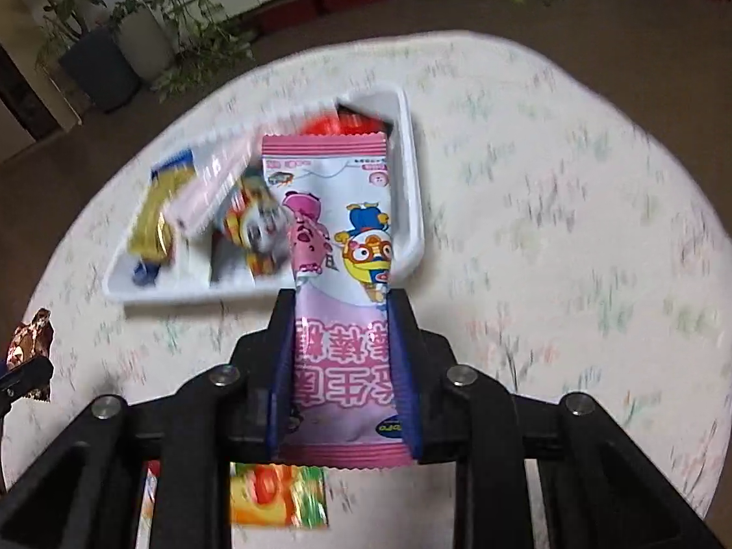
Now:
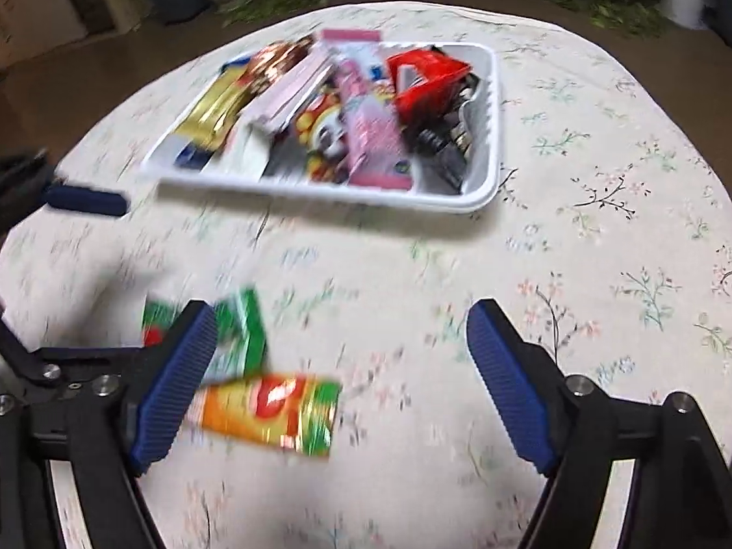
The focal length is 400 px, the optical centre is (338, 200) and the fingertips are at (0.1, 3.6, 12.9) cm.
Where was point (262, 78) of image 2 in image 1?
[186, 185]
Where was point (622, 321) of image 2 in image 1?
[580, 333]
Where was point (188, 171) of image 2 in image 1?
[145, 288]
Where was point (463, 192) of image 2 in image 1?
[393, 254]
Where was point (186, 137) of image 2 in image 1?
[135, 254]
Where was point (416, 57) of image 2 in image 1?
[321, 128]
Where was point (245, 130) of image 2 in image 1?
[183, 240]
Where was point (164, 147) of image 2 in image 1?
[118, 267]
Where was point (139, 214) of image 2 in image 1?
[113, 335]
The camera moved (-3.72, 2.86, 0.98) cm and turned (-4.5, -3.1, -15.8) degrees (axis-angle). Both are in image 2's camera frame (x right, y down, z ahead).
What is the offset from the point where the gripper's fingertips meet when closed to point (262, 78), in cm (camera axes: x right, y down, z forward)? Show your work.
In image 1: (186, 185)
Lens distortion: too large to triangulate
Depth by eye: about 32.2 cm
Right of the camera: about -6.4 cm
Down from the camera: about -10.3 cm
From the fingertips = (right, down, depth) - fingertips = (-6.4, -10.3, 32.2) - (0.1, 3.6, 12.9) = (-6.5, -13.9, 19.3) cm
Between the fingers? no
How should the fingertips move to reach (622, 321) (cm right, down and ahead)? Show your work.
In image 1: (580, 333)
Lens distortion: too large to triangulate
Depth by eye: about 17.6 cm
Right of the camera: about 16.0 cm
Down from the camera: about 6.8 cm
From the fingertips = (right, down, depth) - fingertips = (16.0, 6.8, 17.6) - (0.1, 3.6, 12.9) = (15.9, 3.2, 4.7) cm
Between the fingers? no
